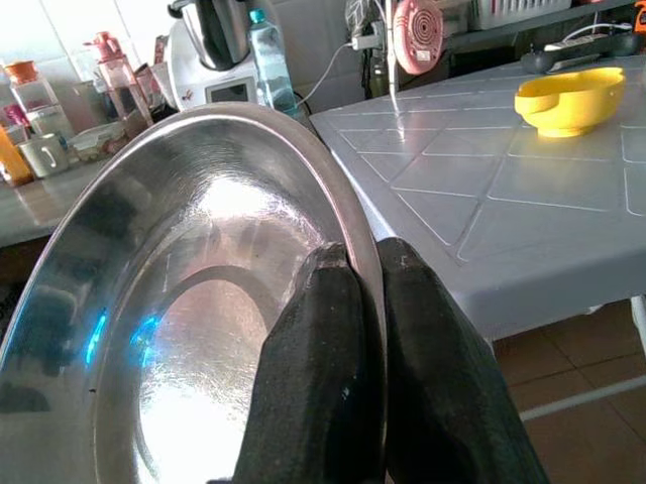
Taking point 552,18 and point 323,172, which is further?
point 552,18

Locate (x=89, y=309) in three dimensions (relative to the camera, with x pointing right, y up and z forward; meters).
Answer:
(-0.099, -0.030, 0.173)

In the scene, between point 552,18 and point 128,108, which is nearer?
point 552,18

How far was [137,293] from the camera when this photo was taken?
0.176m

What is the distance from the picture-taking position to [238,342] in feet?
0.445

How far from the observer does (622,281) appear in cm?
27.0

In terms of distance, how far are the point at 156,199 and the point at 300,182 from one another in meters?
0.078

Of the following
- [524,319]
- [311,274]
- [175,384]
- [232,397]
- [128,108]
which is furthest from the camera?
[128,108]

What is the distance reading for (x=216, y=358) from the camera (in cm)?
14.1

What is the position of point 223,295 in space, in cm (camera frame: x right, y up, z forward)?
(-3.6, -2.1, 15.0)

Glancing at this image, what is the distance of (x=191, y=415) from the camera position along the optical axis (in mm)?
140

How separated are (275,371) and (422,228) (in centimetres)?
30.6

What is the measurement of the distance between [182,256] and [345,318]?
0.398ft

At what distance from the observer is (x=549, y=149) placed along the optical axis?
442 millimetres

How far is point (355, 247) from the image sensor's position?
81 mm

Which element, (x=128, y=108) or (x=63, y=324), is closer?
(x=63, y=324)

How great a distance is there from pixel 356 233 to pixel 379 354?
0.025m

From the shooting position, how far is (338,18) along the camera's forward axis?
3.815 feet

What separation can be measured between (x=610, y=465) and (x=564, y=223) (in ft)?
2.639

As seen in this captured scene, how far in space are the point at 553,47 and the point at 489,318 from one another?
74.8cm

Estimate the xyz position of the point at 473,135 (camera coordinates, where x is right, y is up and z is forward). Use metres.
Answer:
(0.199, 0.135, 0.539)

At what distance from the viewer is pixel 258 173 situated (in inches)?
5.49

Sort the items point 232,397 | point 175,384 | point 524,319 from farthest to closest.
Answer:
point 524,319
point 175,384
point 232,397
